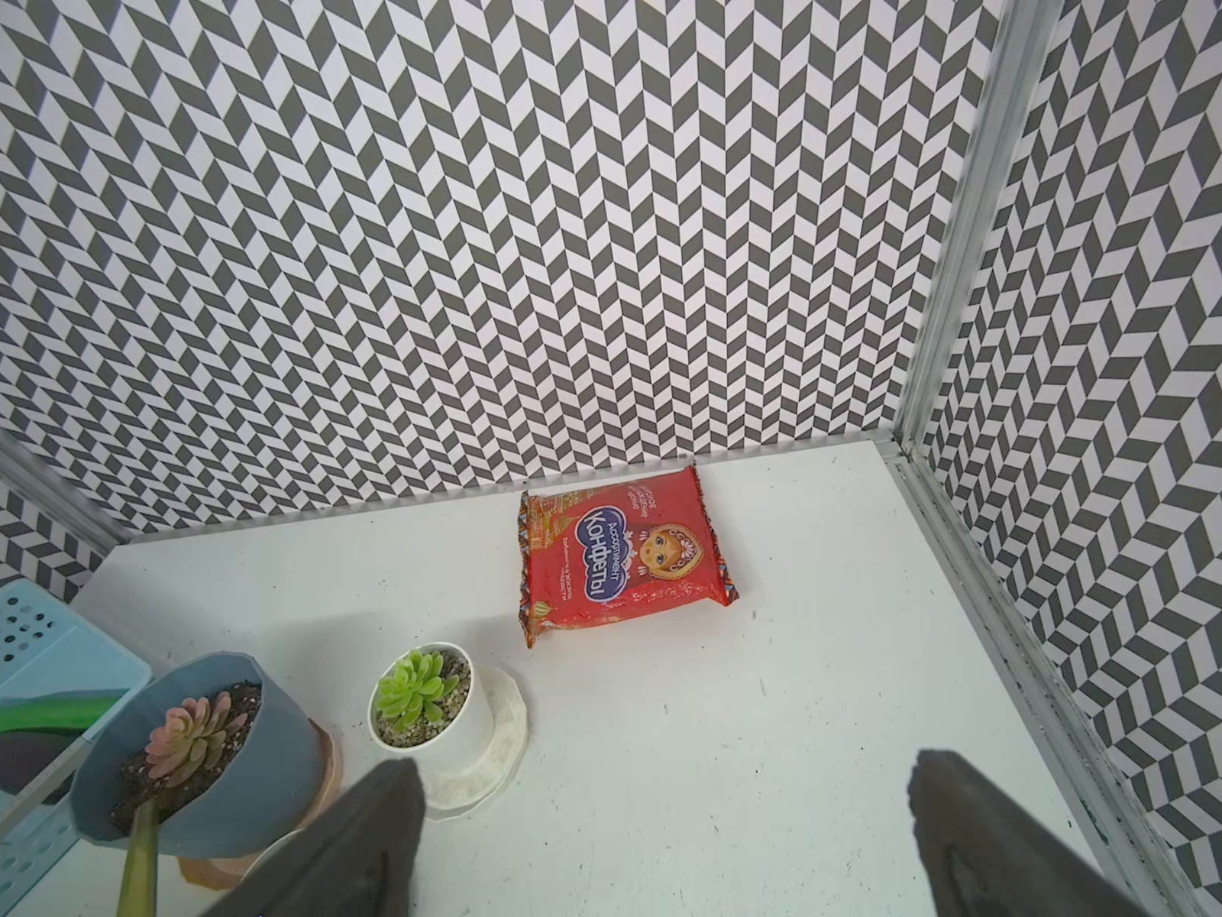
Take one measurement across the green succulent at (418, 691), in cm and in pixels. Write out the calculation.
Actual size ~ 6.2 cm
Edge pixels: (394, 666), (443, 717)
Size in the image = sqrt((443 - 394)**2 + (717 - 666)**2) = 71 px
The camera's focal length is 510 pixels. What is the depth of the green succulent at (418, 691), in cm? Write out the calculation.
Depth = focal length * actual size / size in the image = 510 * 6.2 / 71 = 44.5 cm
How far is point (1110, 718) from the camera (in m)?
0.45
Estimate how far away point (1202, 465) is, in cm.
34.6
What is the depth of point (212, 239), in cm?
50.7
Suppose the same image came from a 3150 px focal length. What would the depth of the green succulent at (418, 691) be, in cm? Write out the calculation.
Depth = focal length * actual size / size in the image = 3150 * 6.2 / 71 = 275.1 cm
